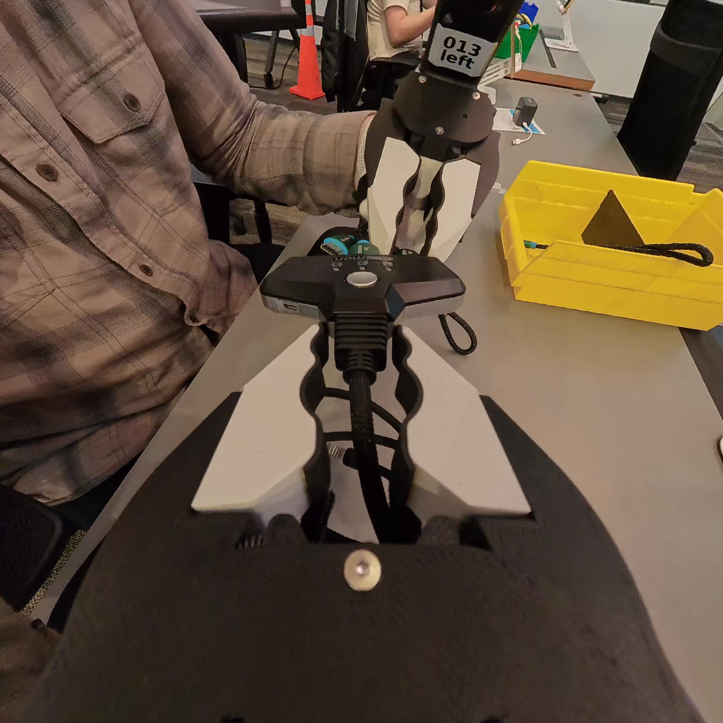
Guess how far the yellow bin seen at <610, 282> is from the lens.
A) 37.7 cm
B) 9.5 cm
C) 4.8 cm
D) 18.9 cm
A
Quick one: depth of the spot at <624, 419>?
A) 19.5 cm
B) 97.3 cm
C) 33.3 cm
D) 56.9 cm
C
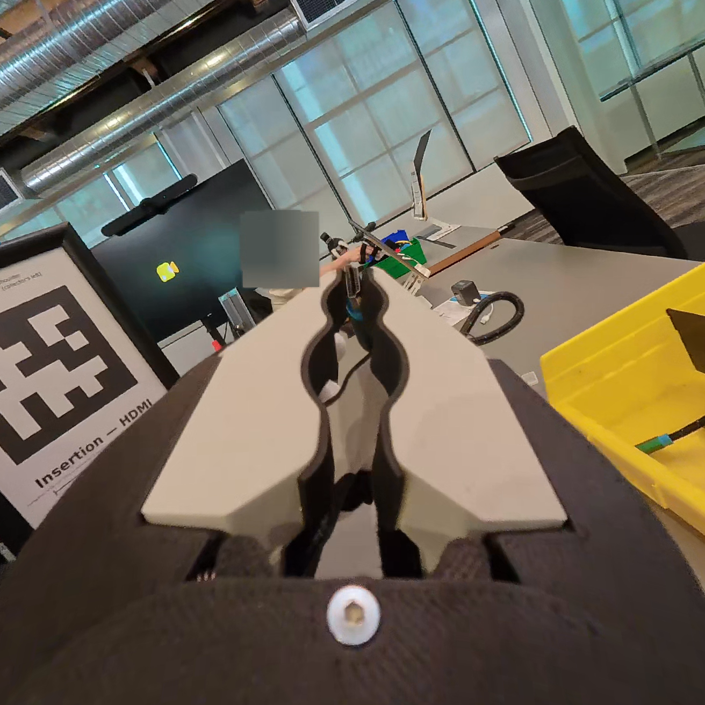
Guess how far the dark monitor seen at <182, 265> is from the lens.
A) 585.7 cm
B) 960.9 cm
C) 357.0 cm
C
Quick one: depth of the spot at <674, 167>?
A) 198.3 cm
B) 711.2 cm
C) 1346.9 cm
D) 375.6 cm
D
